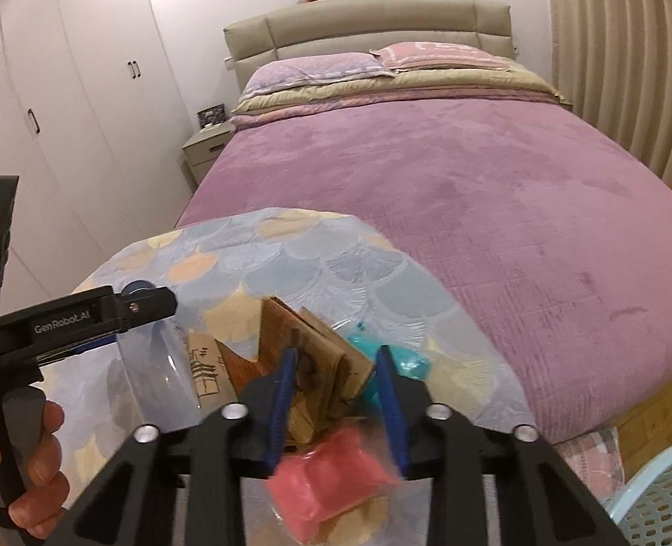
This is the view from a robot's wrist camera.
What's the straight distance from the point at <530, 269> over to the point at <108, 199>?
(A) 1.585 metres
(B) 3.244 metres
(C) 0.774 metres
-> A
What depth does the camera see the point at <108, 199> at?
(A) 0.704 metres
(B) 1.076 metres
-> B
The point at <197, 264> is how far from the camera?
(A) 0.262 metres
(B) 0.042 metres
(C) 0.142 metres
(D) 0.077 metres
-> A
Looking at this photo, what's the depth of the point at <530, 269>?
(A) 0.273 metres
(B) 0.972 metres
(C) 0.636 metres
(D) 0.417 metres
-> D
